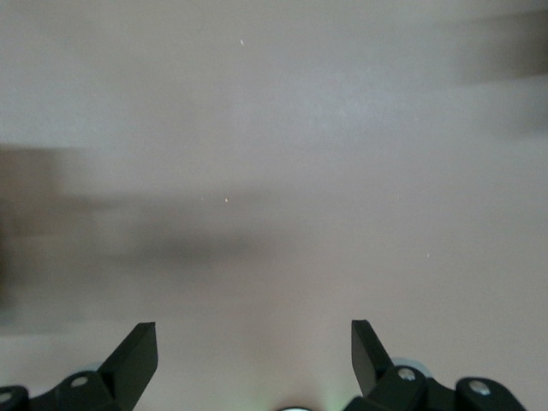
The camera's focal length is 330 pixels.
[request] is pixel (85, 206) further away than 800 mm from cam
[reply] nope
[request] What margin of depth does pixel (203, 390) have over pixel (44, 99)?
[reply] 97 mm
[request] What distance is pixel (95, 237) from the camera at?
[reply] 640 mm
